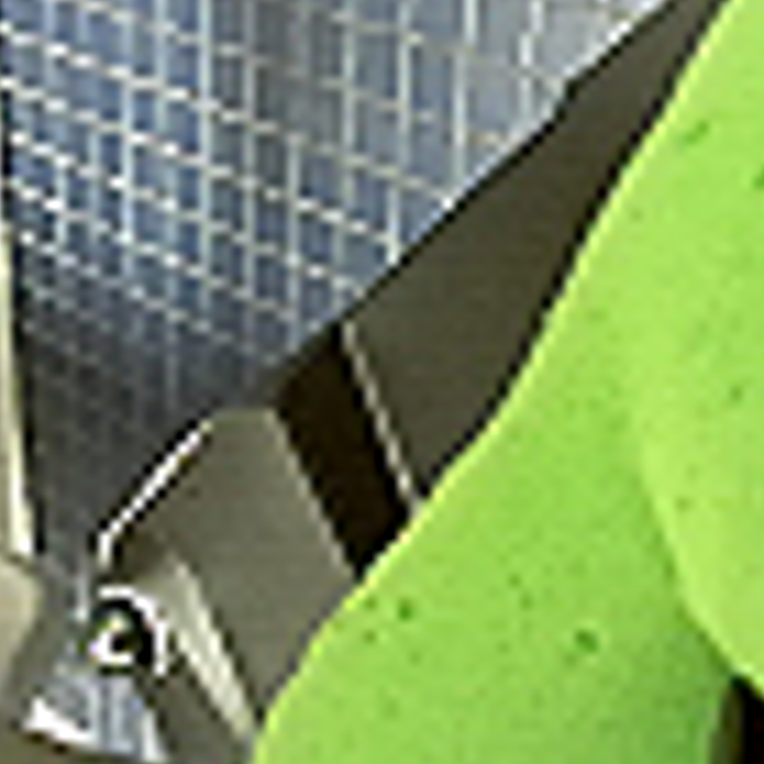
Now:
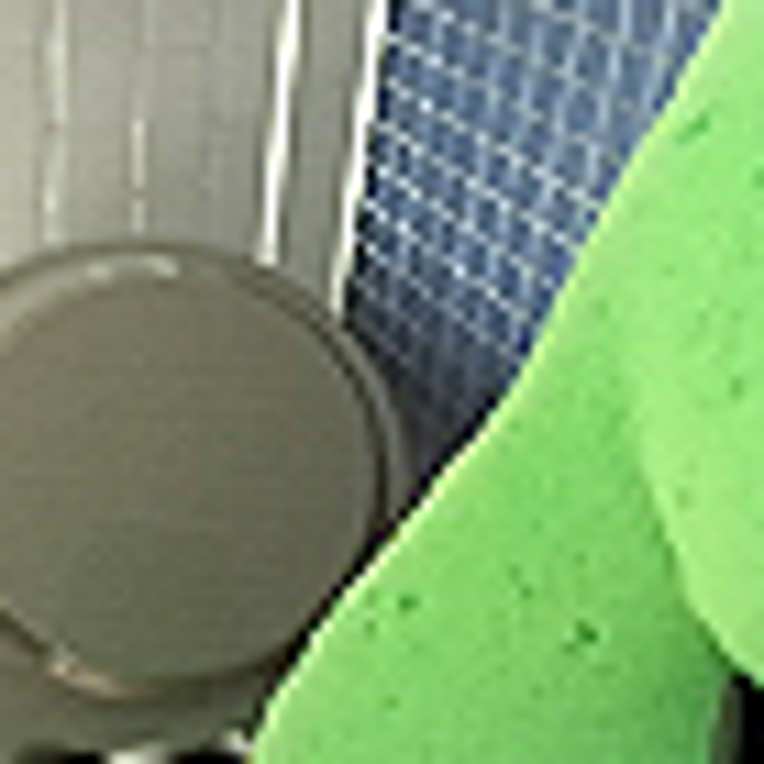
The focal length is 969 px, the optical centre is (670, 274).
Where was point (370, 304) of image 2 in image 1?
[40, 304]
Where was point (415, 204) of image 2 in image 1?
[68, 173]
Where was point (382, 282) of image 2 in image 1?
[49, 276]
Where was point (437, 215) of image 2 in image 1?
[96, 181]
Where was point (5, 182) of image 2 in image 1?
out of view
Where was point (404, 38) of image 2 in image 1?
out of view
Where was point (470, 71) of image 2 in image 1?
out of view
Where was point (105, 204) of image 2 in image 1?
out of view
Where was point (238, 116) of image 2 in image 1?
out of view
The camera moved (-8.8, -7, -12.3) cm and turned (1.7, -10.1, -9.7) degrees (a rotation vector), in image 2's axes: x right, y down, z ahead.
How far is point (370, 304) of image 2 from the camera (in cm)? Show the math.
Same point in image 1: (40, 304)
Lens distortion: small
Corrected for the turn = (40, 304) rotated by (-1.7, 10.1, 9.7) degrees = (261, 245)
Shift in x = 261 - 370 = -109 px
Pixels from centre = 261 - 670 = -409 px
Depth = (focal length * move right - pixels from centre * move ahead) / shift = (969 * (-8.8) - (-409) * (-12.3)) / (-109) = (-8527.2 - 5030.7) / (-109) = -13557.9 / (-109) = 124.4 cm
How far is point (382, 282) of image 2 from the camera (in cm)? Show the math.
Same point in image 1: (49, 276)
Lens distortion: small
Corrected for the turn = (49, 276) rotated by (-1.7, 10.1, 9.7) degrees = (273, 221)
Shift in x = 273 - 382 = -109 px
Pixels from centre = 273 - 670 = -397 px
Depth = (focal length * move right - pixels from centre * move ahead) / shift = (969 * (-8.8) - (-397) * (-12.3)) / (-109) = (-8527.2 - 4883.1) / (-109) = -13410.3 / (-109) = 123.0 cm
